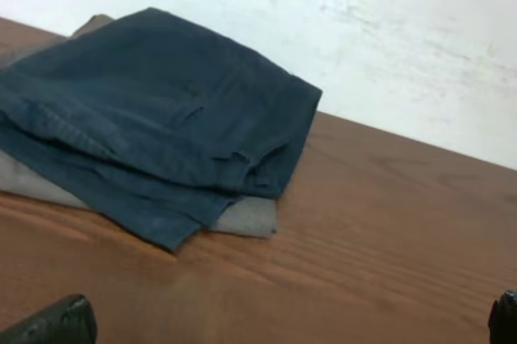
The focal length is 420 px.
| TCP lateral offset to the dark black garment near (150, 114) | Left: 13.6 centimeters |
| the dark black garment near (150, 114) forward offset from the jaw tips along the gripper's pointing direction | 30.5 centimeters |
